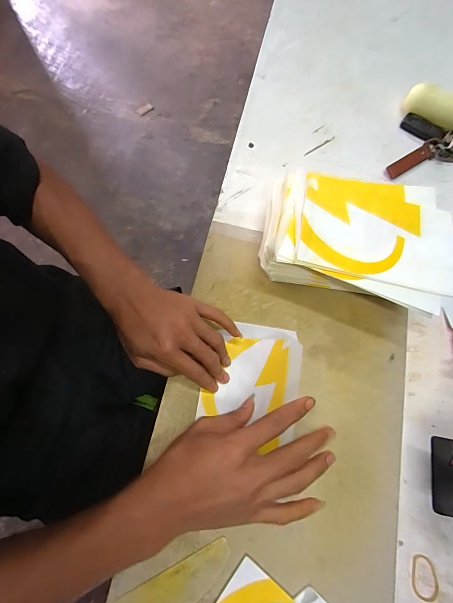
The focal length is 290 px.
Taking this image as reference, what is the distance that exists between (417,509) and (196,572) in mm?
248

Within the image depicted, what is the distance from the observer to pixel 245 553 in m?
0.304

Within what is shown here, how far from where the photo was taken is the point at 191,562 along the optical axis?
301mm

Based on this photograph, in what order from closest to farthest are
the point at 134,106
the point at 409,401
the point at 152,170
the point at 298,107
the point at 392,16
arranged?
1. the point at 409,401
2. the point at 298,107
3. the point at 392,16
4. the point at 152,170
5. the point at 134,106

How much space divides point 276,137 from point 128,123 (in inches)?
48.57

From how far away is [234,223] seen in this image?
1.361 feet

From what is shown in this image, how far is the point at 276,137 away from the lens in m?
0.452

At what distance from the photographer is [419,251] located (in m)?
0.323

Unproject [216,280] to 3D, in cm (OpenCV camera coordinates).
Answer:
(-1.4, -2.8, 38.6)

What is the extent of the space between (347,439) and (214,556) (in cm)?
18.6

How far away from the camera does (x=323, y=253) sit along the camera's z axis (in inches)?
12.33

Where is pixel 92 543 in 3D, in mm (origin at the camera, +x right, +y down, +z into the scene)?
(-101, 183, 222)

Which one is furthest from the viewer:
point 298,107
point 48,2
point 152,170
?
point 48,2

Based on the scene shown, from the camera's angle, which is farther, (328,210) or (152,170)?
(152,170)

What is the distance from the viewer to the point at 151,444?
33.0 centimetres

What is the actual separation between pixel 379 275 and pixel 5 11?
9.350 feet

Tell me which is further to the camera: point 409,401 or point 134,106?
point 134,106

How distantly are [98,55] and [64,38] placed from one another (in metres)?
0.313

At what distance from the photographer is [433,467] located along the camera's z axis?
340 mm

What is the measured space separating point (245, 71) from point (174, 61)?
41.3 centimetres

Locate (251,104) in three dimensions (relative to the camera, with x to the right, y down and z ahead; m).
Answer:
(0.042, -0.336, 0.488)

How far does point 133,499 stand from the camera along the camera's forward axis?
227mm
